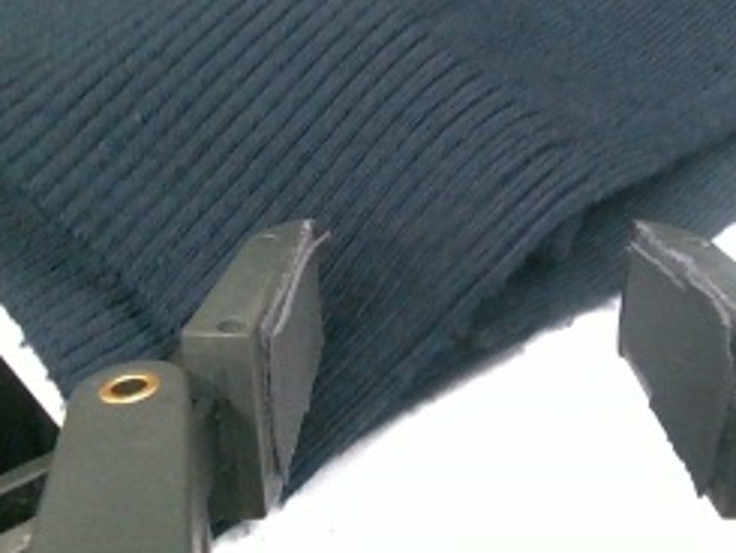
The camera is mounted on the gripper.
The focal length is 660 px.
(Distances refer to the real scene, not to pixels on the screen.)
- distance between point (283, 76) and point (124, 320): 0.059 m
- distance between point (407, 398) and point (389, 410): 0.008 m
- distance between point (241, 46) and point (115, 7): 0.031 m
